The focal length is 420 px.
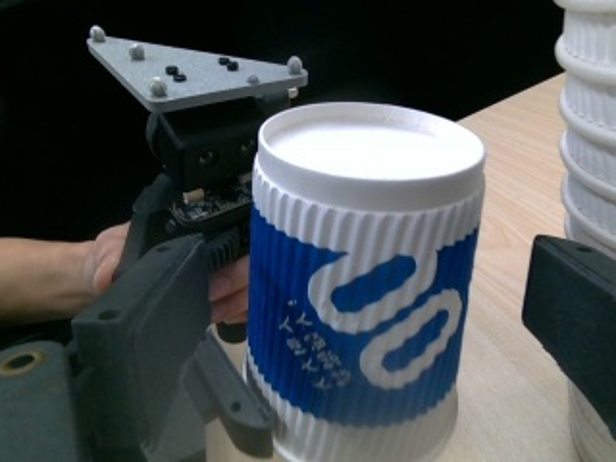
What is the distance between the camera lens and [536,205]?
33.9cm

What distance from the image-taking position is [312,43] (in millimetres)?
1068

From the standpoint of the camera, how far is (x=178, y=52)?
0.595 feet

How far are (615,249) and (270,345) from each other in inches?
3.77

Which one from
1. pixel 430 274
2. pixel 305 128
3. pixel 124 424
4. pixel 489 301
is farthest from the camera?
pixel 489 301

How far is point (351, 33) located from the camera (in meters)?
1.069

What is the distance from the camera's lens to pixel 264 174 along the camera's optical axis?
9.7 cm

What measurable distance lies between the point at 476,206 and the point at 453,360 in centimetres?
4.3

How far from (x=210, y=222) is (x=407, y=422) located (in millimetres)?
111

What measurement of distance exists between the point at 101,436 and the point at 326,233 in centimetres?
5.1

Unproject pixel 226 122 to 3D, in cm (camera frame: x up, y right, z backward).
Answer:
(4.5, -3.3, -17.3)

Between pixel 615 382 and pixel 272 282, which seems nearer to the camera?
pixel 615 382

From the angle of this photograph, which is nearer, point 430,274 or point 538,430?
point 430,274

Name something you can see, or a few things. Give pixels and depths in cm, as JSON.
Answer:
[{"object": "cup", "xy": [364, 280], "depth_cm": 8.7}]

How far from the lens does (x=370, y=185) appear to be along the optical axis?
0.080 metres

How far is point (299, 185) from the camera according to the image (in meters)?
0.087

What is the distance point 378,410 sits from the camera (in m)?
0.102

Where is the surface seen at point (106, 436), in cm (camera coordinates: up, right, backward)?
(-3.1, -3.0, -6.5)
